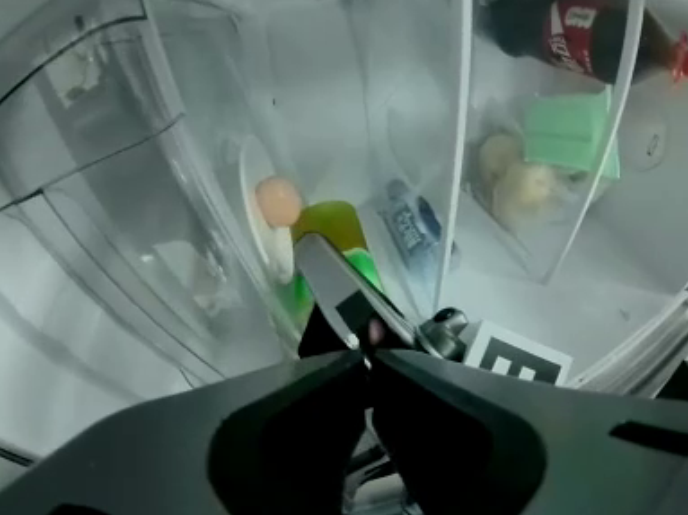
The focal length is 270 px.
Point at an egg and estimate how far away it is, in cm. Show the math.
Location: (275, 201)
Edges: (266, 177), (291, 227)
Size in the image = sqrt((291 - 266)**2 + (227 - 177)**2) = 56 px
Actual size ~ 5.3 cm
Distance = focal length * actual size / size in the image = 270 * 5.3 / 56 = 25.6 cm
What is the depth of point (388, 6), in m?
0.337
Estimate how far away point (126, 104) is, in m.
0.096
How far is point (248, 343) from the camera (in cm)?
22.7
